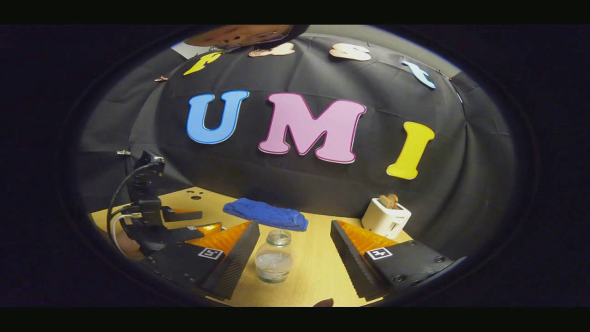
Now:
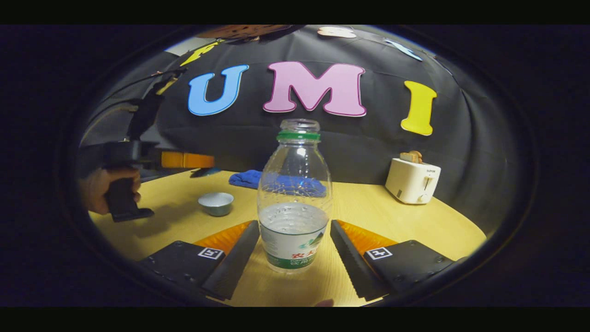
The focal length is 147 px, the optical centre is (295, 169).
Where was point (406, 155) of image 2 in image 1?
[383, 199]
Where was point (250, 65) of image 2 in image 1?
[251, 92]
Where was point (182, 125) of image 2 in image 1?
[181, 146]
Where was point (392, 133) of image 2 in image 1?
[376, 177]
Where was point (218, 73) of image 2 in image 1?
[218, 96]
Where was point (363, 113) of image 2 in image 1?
[352, 160]
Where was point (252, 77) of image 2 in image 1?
[252, 106]
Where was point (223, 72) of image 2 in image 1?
[223, 96]
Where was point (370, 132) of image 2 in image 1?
[355, 176]
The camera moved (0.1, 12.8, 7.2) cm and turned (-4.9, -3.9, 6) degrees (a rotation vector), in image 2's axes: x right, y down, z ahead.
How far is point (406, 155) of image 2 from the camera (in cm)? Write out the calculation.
Same point in image 1: (383, 199)
Lens distortion: too large to triangulate
Depth by eye ≈ 49.5 cm
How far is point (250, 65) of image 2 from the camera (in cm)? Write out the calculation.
Same point in image 1: (251, 92)
Lens distortion: too large to triangulate
Depth by eye ≈ 48.2 cm
